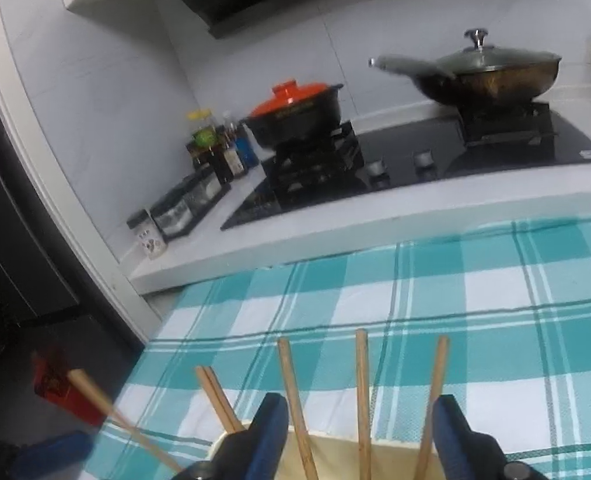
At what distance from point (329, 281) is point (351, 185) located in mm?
211

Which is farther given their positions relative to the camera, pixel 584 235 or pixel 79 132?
pixel 79 132

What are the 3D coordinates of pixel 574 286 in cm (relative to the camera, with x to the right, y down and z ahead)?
(31.6, 4.0, 31.7)

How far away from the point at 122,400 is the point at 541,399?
1.930 feet

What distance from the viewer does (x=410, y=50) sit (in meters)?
0.854

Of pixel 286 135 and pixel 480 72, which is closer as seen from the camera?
pixel 480 72

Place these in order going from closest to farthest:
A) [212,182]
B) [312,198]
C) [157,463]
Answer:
1. [157,463]
2. [312,198]
3. [212,182]

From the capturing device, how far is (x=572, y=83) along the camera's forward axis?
2.341 feet

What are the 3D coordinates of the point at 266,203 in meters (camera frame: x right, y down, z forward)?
(-0.062, -0.077, 0.747)

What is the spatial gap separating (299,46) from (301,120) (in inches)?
15.02

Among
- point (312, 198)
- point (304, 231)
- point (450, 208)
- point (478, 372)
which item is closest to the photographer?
point (478, 372)

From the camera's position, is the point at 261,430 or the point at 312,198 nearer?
the point at 261,430

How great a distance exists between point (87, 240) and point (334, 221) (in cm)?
54.0

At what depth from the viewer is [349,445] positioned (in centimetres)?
17.5

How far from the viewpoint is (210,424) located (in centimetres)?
38.3

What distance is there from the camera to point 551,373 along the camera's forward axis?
0.251 m

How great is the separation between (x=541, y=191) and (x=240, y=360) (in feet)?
1.572

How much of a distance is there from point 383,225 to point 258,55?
76.4cm

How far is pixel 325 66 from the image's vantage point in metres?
0.953

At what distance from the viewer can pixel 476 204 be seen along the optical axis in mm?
448

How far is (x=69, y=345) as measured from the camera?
1035 mm

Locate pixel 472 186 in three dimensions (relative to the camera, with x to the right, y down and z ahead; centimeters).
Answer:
(26.0, -8.9, 49.1)

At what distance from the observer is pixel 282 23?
0.913 m
